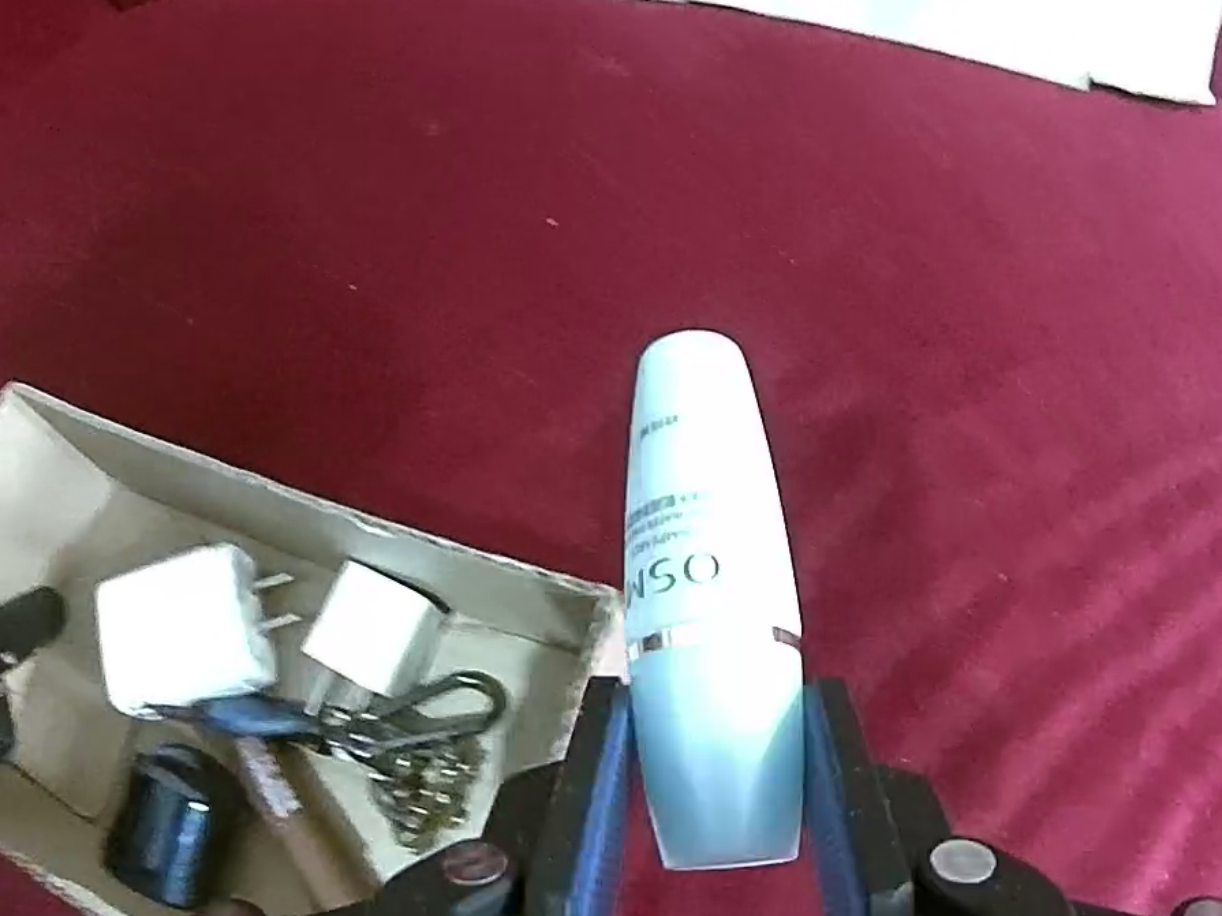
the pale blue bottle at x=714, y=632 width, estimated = 2.6 centimeters.
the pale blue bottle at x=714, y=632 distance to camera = 11.6 centimeters.
